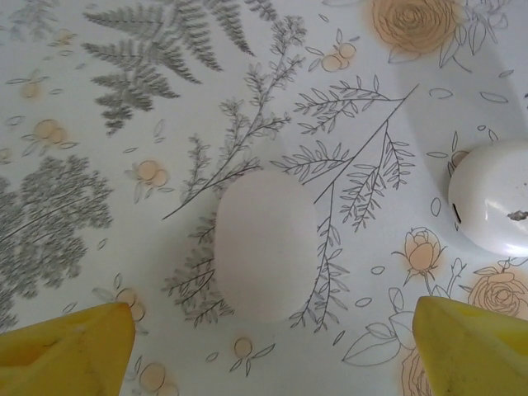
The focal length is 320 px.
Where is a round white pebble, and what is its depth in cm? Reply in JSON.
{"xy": [493, 196], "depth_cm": 12.6}
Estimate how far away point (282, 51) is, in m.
0.163
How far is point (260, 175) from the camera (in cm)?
12.8
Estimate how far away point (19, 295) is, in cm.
15.3
